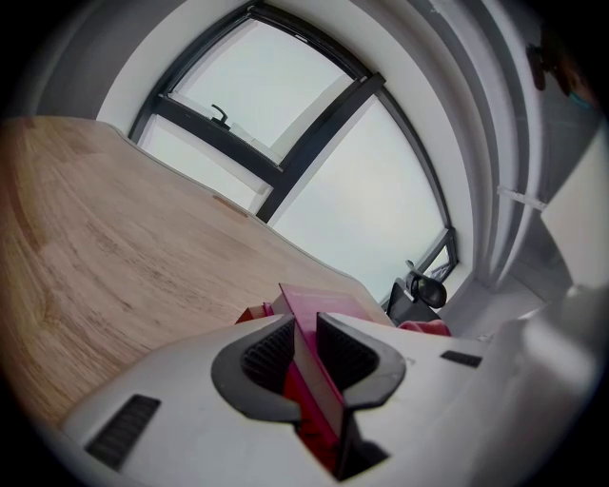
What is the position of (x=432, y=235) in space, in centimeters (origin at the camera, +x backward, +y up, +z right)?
(-121.4, 7.4, 133.5)

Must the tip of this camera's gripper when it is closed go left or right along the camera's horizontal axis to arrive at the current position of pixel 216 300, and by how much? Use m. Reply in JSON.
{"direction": "left", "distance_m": 0.108}

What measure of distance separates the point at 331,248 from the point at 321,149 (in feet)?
2.094

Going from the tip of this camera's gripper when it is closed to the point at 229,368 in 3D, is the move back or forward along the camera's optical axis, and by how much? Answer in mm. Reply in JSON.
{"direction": "back", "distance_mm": 67}

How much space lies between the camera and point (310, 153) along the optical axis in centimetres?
64.8

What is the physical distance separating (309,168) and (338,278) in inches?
23.83

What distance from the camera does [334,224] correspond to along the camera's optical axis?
943 millimetres

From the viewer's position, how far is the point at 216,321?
0.121 metres

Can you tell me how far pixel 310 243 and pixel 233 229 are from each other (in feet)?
2.290

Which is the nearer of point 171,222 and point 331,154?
point 171,222

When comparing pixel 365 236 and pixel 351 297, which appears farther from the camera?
pixel 365 236

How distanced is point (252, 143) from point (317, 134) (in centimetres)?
34.4

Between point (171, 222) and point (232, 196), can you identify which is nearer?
point (171, 222)

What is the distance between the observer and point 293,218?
87.4 centimetres

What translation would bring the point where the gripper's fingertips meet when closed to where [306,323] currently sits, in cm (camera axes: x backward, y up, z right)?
(-0.4, -1.7, -0.6)

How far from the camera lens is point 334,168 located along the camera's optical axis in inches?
31.45

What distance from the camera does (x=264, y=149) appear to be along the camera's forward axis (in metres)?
0.683

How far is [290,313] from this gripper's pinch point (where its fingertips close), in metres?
0.020

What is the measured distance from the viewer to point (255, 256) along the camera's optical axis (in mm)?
272

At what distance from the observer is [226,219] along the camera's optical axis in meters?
0.314

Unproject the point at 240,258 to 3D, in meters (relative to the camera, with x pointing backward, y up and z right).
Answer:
(-0.234, -0.027, -0.111)

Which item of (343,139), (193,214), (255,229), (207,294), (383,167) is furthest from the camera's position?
(383,167)

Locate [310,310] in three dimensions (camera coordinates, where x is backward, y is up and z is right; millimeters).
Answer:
(-125, -63, 5)

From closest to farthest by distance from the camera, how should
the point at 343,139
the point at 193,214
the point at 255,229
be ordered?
the point at 193,214 → the point at 255,229 → the point at 343,139

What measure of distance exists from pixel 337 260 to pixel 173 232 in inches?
39.63

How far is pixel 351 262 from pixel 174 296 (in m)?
1.115

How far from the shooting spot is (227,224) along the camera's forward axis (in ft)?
0.985
